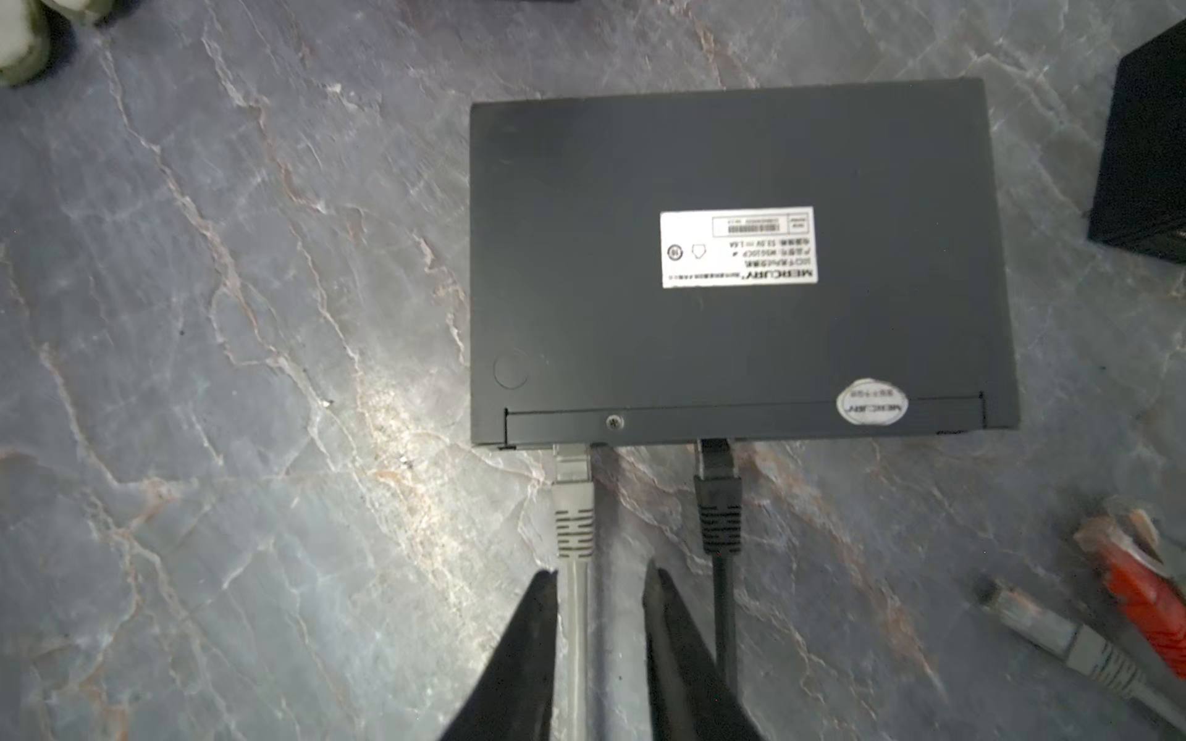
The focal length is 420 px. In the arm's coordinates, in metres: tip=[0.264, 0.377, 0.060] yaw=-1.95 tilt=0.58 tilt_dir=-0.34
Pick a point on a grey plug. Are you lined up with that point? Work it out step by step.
Grey plug: at (573, 506)
Going straight down, the gripper lands at: (597, 546)
Gap right in the image ≈ -0.007 m
Gap up in the image ≈ 0.011 m
Image right, in the arm's axes = (cos(yaw), sin(yaw)) = (cos(-1.95), sin(-1.95)) = (-0.370, -0.929)
Image up, in the arm's axes = (-sin(yaw), cos(yaw)) = (0.929, -0.370)
Move = gap right × image right + gap up × image up = -0.007 × (-0.370, -0.929) + 0.011 × (0.929, -0.370) = (0.013, 0.002) m
Target = tip + move = (0.264, 0.377) + (0.013, 0.002) = (0.277, 0.379) m
Distance to move = √(0.013² + 0.002²) = 0.013 m
Lined up (within 0.02 m)? 0.013 < 0.02, so yes
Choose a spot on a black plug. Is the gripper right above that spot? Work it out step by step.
Black plug: at (718, 506)
Going straight down, the gripper lands at: (597, 546)
Gap right in the image ≈ 0.037 m
Gap up in the image ≈ 0.012 m
Image right, in the arm's axes = (cos(yaw), sin(yaw)) = (cos(-1.95), sin(-1.95)) = (-0.370, -0.929)
Image up, in the arm's axes = (-sin(yaw), cos(yaw)) = (0.929, -0.370)
Move = gap right × image right + gap up × image up = 0.037 × (-0.370, -0.929) + 0.012 × (0.929, -0.370) = (-0.003, -0.039) m
Target = tip + move = (0.264, 0.377) + (-0.003, -0.039) = (0.261, 0.338) m
Distance to move = √((-0.003)² + (-0.039)²) = 0.039 m
Lined up (within 0.02 m)? 0.039 ≥ 0.02, so no
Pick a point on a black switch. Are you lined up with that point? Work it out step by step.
Black switch: at (739, 256)
Going straight down, the gripper lands at: (597, 546)
Gap right in the image ≈ 0.043 m
Gap up in the image ≈ 0.081 m
Image right, in the arm's axes = (cos(yaw), sin(yaw)) = (cos(-1.95), sin(-1.95)) = (-0.370, -0.929)
Image up, in the arm's axes = (-sin(yaw), cos(yaw)) = (0.929, -0.370)
Move = gap right × image right + gap up × image up = 0.043 × (-0.370, -0.929) + 0.081 × (0.929, -0.370) = (0.059, -0.070) m
Target = tip + move = (0.264, 0.377) + (0.059, -0.070) = (0.323, 0.307) m
Distance to move = √(0.059² + (-0.070)²) = 0.092 m
Lined up (within 0.02 m)? 0.092 ≥ 0.02, so no
